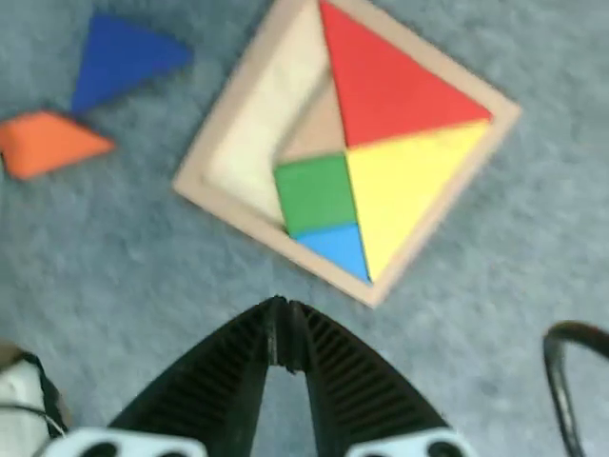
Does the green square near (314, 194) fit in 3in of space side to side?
yes
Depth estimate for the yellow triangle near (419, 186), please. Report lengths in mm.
208mm
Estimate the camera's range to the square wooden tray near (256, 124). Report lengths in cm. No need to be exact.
21cm
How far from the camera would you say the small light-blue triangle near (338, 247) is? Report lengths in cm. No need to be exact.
22cm
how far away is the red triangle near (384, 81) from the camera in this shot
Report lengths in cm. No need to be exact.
20cm
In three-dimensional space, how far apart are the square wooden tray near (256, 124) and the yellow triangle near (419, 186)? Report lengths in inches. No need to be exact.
3in
